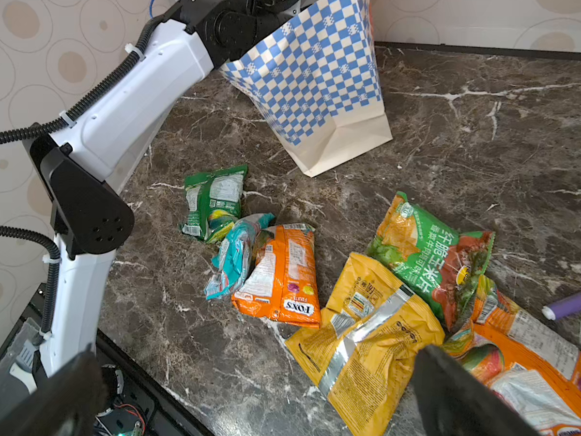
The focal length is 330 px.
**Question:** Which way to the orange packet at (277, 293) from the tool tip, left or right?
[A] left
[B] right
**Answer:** B

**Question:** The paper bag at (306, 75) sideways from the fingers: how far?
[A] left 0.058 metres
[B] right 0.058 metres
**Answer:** B

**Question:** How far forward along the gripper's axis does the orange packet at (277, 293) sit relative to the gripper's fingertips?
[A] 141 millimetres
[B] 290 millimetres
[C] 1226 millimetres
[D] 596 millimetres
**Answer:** B

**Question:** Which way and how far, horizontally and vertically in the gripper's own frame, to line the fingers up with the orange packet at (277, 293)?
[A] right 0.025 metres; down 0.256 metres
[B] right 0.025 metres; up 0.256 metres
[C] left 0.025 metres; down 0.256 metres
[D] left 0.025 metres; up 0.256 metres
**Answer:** A

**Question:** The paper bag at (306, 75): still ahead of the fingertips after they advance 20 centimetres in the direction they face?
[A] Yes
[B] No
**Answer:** A

